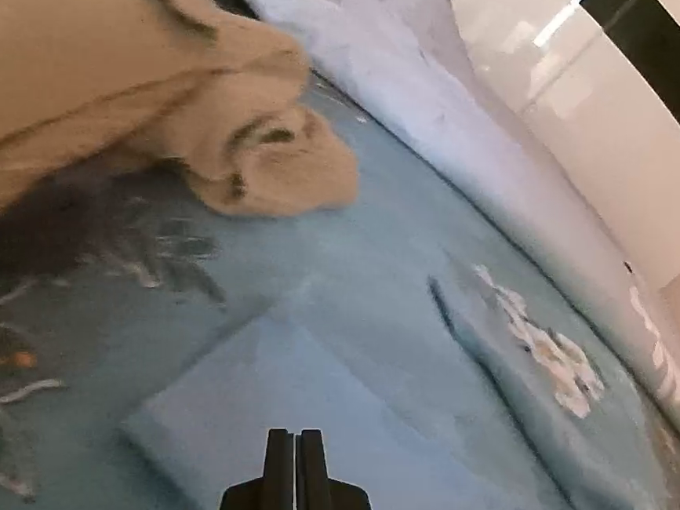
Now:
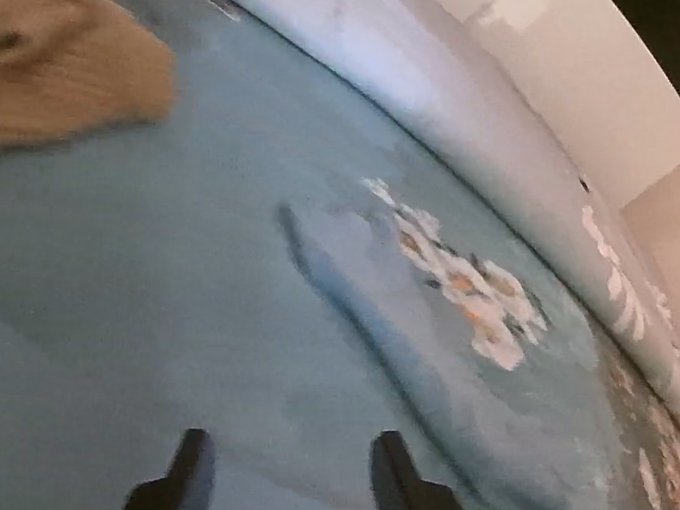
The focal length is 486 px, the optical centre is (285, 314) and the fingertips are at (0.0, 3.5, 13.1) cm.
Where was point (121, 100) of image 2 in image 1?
[329, 191]
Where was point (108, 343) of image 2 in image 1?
[357, 365]
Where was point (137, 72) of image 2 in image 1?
[337, 170]
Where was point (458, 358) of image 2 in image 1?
[552, 402]
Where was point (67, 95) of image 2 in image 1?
[298, 181]
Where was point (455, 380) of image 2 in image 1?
[555, 415]
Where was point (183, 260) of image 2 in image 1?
[384, 313]
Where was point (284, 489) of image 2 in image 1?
[473, 474]
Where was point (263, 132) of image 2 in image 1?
[407, 222]
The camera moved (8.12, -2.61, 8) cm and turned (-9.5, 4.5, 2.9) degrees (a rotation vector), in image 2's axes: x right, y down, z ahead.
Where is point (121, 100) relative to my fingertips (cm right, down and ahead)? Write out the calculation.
Same point in image 1: (329, 191)
Lens distortion: too large to triangulate
Depth ≈ 21.3 cm
Right of the camera ≈ -8.0 cm
Down from the camera ≈ -10.5 cm
From the fingertips = (right, down, depth) - fingertips = (-8.0, -10.5, 21.3) - (0.0, 3.5, 13.1) = (-8.0, -14.0, 8.2) cm
Between the fingers? no
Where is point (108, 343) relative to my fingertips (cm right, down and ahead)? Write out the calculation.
Same point in image 1: (357, 365)
Lens distortion: small
Without the rotation = (357, 365) rotated by (9.5, -4.5, -2.9) degrees = (319, 281)
Shift in x = 319 - 108 = 211 px
Pixels from centre = 319 - 285 = 34 px
Depth = (focal length · move right - pixels from centre · move ahead) / shift = (486 · 8.12 - 34 · 8) / 211 = (3946.32 - 272) / 211 = 3674.32 / 211 = 17.4 cm
Right of the camera ≈ -6.6 cm
Down from the camera ≈ 1.1 cm
From the fingertips = (right, down, depth) - fingertips = (-6.6, 1.1, 17.4) - (0.0, 3.5, 13.1) = (-6.6, -2.4, 4.3) cm
Between the fingers? no
